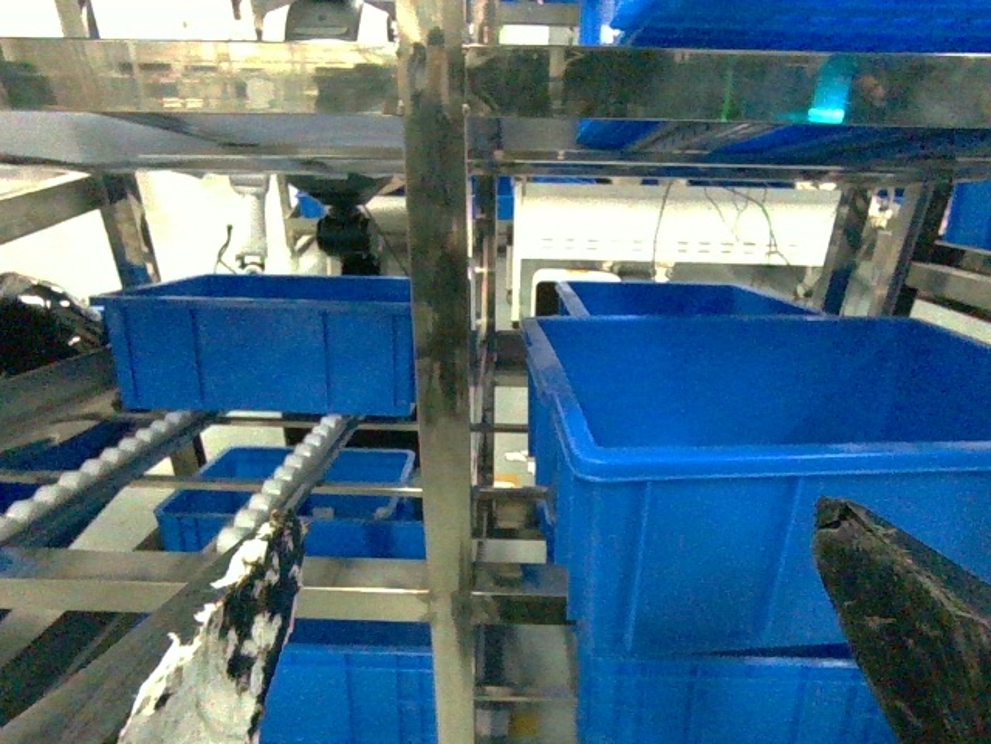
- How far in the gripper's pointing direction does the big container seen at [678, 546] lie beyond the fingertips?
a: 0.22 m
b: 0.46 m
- a
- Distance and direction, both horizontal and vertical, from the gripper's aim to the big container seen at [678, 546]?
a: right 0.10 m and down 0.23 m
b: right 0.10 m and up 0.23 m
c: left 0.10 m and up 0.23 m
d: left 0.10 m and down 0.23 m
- a
